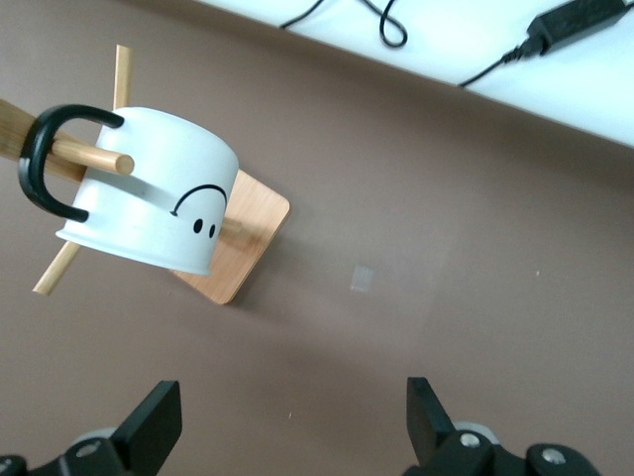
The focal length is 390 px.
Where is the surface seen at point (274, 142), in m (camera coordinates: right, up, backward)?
(-0.060, 0.133, -0.512)

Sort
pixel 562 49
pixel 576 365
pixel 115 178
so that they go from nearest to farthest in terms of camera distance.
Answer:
pixel 115 178
pixel 576 365
pixel 562 49

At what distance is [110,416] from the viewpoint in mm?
485

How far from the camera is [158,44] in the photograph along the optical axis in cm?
54.3

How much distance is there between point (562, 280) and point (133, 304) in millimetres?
544

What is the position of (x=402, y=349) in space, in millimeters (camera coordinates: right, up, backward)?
(101, -131, -470)

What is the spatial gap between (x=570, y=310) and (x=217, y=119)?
513 mm

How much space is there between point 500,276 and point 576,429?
19.5cm

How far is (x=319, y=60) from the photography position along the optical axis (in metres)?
0.52

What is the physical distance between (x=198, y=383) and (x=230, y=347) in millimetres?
60

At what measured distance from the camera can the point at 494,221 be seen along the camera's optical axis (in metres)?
0.48

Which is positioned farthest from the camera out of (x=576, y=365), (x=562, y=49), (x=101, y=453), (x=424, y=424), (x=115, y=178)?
(x=562, y=49)

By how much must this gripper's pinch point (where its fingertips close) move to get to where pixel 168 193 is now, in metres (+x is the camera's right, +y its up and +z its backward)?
(-0.076, 0.090, -0.055)

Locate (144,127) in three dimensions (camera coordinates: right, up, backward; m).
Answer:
(-0.100, 0.065, -0.216)

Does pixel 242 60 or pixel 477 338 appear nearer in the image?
pixel 477 338

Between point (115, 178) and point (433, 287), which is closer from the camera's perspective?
point (115, 178)

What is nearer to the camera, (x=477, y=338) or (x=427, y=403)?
(x=427, y=403)

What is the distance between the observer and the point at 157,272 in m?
0.51

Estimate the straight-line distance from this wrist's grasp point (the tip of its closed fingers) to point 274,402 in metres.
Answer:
0.34

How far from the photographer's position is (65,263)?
263 mm

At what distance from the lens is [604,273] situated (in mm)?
463

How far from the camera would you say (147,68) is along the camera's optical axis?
0.54 meters

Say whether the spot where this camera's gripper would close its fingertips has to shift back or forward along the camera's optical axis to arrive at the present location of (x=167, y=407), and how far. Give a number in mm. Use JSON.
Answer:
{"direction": "back", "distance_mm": 27}

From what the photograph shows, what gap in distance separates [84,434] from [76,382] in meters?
0.07

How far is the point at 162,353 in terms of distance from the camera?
491 millimetres

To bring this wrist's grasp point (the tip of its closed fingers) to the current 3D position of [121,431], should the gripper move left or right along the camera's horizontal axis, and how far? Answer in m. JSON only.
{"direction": "left", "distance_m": 0.050}

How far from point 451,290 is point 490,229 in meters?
0.09
